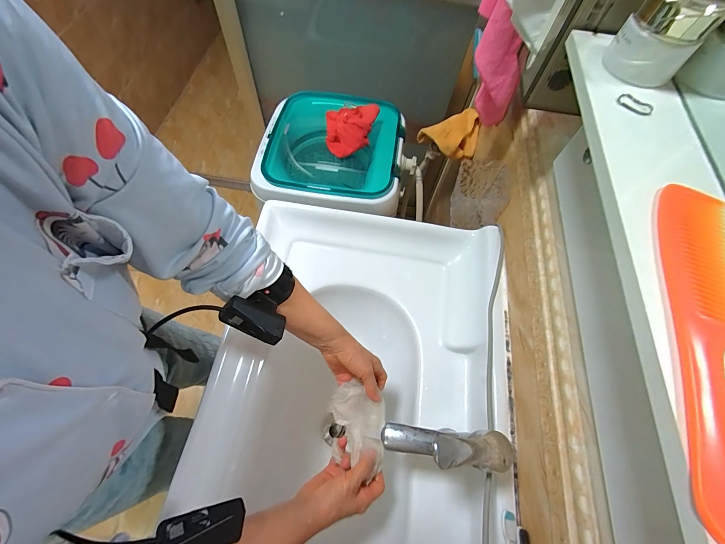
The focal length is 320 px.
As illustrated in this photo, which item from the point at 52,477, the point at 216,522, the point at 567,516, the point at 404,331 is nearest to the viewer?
the point at 52,477

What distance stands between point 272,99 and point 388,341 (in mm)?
1016

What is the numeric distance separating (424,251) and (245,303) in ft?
1.380

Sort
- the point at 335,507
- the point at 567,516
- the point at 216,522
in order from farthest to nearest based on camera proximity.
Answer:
the point at 335,507, the point at 567,516, the point at 216,522

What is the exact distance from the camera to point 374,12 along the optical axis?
101.8 centimetres

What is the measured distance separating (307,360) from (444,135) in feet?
2.336

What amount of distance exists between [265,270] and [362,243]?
1.106ft

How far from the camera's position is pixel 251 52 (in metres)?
1.061

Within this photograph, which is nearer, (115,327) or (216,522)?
(115,327)

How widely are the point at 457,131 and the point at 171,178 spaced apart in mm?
820

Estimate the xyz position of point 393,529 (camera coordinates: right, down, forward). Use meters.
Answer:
(0.051, 0.419, 0.520)

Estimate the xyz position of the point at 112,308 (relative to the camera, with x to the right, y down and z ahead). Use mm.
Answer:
(-198, 29, 252)

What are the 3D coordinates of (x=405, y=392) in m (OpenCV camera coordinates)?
(0.082, 0.230, 0.613)

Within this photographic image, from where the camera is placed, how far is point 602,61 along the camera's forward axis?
1.001 feet

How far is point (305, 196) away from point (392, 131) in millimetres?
379

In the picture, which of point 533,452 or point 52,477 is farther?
point 533,452

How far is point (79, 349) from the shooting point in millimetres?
216

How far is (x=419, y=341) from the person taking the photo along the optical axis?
2.022ft

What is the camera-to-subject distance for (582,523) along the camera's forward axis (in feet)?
1.044

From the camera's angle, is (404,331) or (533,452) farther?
(404,331)

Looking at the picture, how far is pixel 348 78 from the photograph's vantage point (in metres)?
1.399

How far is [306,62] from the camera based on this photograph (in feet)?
4.558

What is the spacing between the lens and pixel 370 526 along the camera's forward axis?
52.7 cm
